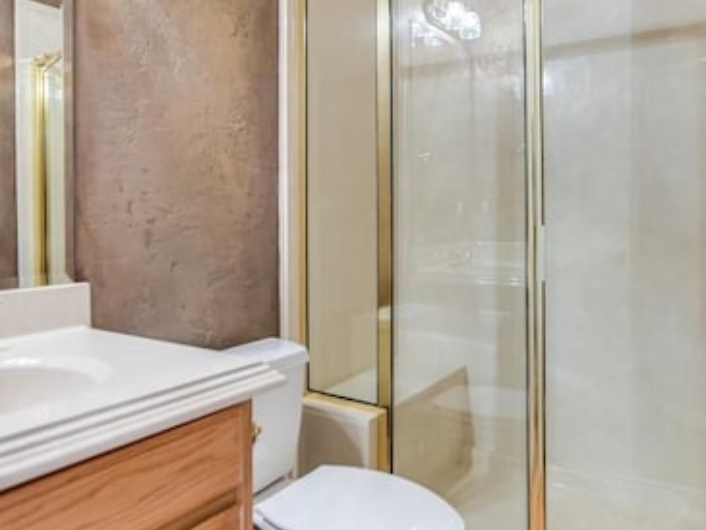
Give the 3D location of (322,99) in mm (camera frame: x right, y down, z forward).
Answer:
(-101, -537, 1905)

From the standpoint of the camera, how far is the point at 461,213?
212 centimetres

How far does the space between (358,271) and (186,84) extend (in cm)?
87

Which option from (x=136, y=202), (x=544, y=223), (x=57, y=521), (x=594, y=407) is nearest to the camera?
(x=57, y=521)

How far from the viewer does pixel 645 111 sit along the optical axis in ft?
6.53

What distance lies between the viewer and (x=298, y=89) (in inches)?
71.1

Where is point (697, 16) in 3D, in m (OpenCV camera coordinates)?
(1.10, -0.80, 1.89)

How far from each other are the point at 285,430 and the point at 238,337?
1.04 feet

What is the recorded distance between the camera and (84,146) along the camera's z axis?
1231mm

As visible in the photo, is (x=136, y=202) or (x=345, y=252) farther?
(x=345, y=252)

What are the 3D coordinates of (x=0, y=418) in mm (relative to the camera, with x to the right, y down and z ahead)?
(-376, 161, 655)

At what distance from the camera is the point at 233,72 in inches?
62.5

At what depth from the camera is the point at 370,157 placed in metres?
2.02

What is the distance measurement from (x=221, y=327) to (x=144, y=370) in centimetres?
76

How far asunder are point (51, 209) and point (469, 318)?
1415 mm

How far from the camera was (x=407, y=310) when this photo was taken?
2097mm

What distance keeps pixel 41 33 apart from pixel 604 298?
1864 mm

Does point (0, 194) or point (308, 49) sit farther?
point (308, 49)

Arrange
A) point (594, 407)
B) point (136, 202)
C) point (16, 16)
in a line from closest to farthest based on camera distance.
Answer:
point (16, 16) < point (136, 202) < point (594, 407)

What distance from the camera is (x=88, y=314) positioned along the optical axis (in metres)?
1.24

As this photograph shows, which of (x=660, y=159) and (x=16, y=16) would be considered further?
(x=660, y=159)

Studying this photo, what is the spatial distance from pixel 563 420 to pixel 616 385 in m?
0.22

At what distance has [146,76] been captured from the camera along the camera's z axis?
1.34m
